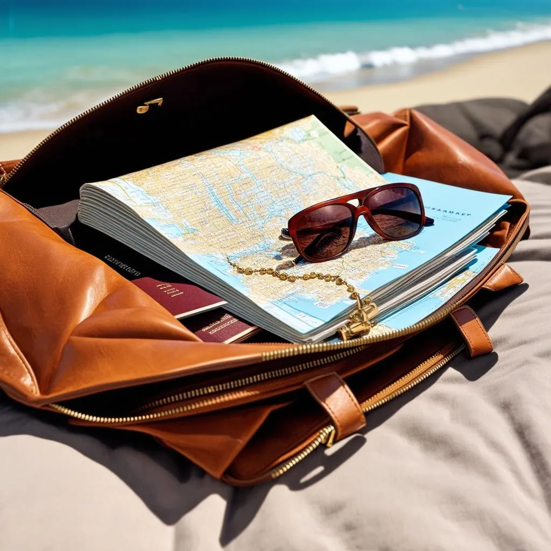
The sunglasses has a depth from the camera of 92.5cm.
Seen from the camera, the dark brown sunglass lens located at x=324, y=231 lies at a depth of 90.5cm.
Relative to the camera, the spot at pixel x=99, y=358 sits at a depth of 76.1cm.
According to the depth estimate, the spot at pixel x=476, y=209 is 97.9cm from the camera.
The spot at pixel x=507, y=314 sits 94.6cm from the camera.
